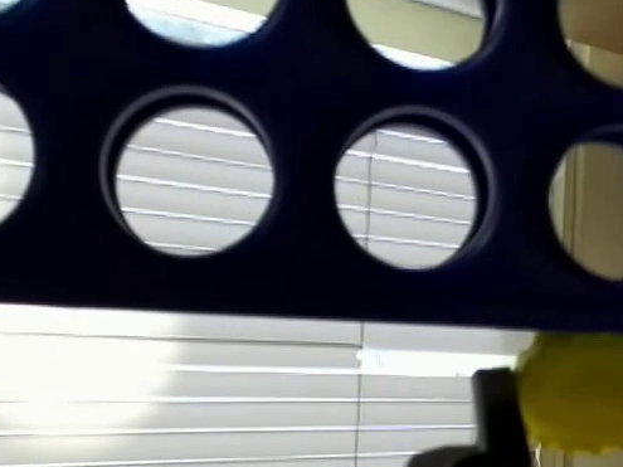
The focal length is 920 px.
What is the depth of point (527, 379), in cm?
16.1
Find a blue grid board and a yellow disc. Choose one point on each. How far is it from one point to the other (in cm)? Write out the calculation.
Blue grid board: at (507, 91), depth ≈ 15.5 cm
Yellow disc: at (599, 407), depth ≈ 16.2 cm
Gap across the image ≈ 5.6 cm
Depth gap = 16.2 - 15.5 = 0.7 cm
Total distance = √(gap across the image² + depth gap²) = √(5.6² + 0.7²) = 5.6 cm
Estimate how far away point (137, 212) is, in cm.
61.6
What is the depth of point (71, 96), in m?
0.142
